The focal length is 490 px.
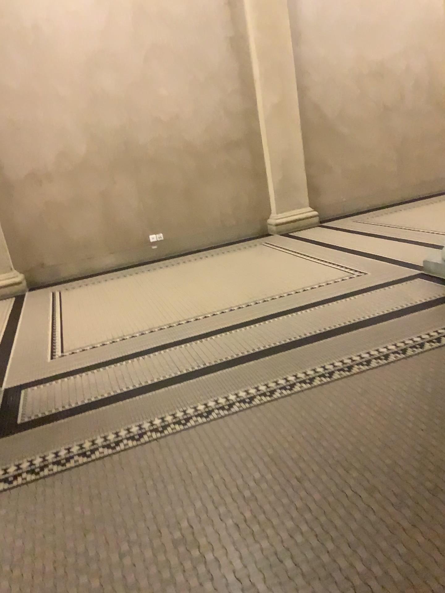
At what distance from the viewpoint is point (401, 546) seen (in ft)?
5.40

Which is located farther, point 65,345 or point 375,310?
point 65,345

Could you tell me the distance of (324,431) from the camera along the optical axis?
2338mm

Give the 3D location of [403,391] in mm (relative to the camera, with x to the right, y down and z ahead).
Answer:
(951, 531, 2576)

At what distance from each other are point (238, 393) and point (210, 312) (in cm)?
160

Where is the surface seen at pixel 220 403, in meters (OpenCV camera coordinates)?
(-0.01, 0.62, 2.72)

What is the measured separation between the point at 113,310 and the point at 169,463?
8.89ft

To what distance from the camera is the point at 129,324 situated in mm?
4324

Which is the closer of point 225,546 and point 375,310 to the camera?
point 225,546

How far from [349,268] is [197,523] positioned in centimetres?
335

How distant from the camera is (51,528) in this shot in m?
2.00

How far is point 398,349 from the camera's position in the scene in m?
3.05

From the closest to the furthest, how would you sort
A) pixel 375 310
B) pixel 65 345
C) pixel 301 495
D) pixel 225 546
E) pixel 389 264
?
1. pixel 225 546
2. pixel 301 495
3. pixel 375 310
4. pixel 65 345
5. pixel 389 264

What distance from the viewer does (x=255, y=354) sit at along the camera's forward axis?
3.34 m

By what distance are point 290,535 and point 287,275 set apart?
335cm

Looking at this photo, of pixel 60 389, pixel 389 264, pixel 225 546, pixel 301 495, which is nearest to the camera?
pixel 225 546

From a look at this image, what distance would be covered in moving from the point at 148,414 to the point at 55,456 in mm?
523

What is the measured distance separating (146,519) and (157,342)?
77.3 inches

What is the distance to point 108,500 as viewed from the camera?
6.97 feet

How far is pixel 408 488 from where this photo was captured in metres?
1.89

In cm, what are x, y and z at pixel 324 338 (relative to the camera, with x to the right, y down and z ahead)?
(71, 33, 340)

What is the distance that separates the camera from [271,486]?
2.04m
